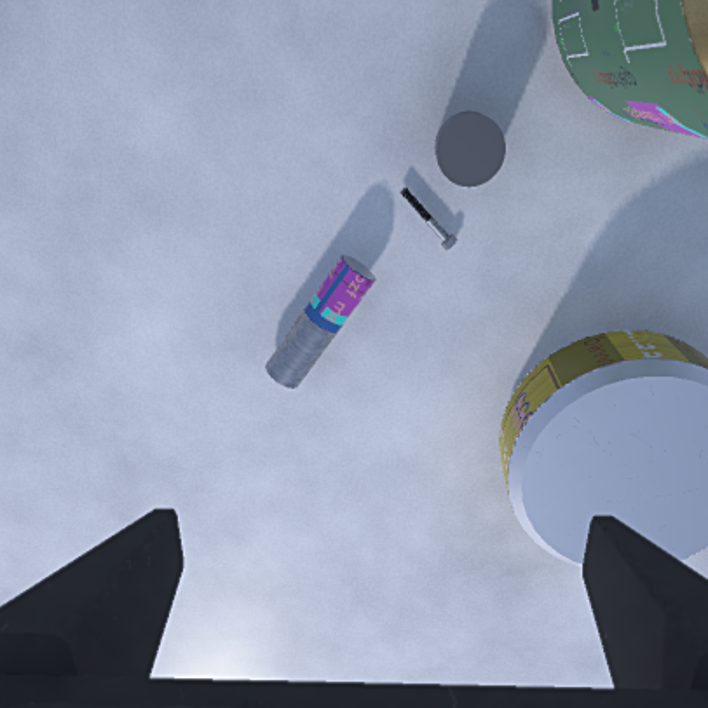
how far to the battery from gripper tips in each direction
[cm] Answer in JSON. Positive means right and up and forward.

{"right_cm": -2, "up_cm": 1, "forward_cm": 10}

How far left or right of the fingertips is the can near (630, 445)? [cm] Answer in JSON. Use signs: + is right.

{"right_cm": 8}

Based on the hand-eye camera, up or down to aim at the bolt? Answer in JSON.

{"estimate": "up"}

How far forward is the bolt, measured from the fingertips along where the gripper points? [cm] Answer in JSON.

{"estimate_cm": 11}

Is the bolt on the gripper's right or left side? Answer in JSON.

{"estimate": "right"}

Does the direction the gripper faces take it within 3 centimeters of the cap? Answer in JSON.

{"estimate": false}

